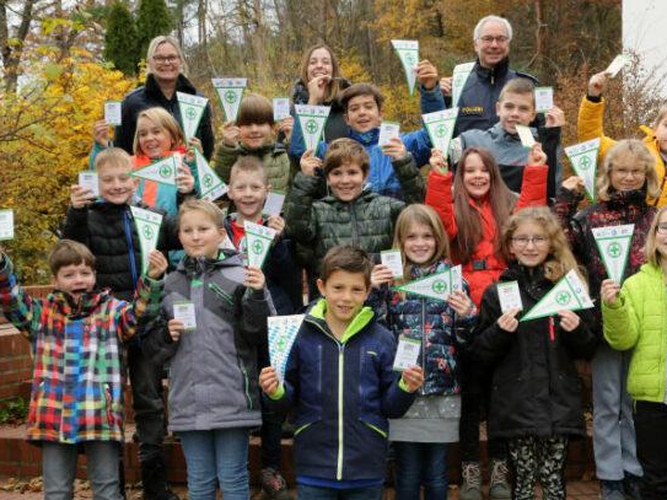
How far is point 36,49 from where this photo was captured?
597cm

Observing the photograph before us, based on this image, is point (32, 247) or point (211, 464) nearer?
point (211, 464)

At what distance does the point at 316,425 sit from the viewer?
4114 millimetres

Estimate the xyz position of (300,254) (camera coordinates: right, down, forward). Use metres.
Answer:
(-0.20, 0.03, 5.34)

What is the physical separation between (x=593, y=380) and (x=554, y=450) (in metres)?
0.58

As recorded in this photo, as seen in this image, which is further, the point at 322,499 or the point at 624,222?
the point at 624,222

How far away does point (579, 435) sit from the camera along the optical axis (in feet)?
14.5

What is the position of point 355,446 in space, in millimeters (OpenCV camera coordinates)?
(102, 907, 4081)

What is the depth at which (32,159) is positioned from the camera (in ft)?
42.6

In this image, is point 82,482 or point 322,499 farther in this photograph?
point 82,482

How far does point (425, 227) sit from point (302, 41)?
24969 millimetres

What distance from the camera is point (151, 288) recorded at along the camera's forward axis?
4535 mm

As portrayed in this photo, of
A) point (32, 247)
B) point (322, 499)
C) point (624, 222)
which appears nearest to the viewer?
point (322, 499)

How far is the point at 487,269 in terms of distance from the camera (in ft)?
16.5

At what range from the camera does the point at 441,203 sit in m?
5.04

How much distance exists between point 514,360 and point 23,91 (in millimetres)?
3004

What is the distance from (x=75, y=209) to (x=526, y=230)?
2.51 m

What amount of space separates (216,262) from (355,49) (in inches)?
998

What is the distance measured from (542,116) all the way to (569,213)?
0.97 meters

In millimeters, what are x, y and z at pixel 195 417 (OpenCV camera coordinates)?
(-693, 843, 4500)

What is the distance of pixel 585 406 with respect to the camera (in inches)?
236

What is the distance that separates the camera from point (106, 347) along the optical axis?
4649 millimetres

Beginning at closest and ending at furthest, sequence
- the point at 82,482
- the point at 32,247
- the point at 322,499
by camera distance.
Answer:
the point at 322,499 → the point at 82,482 → the point at 32,247
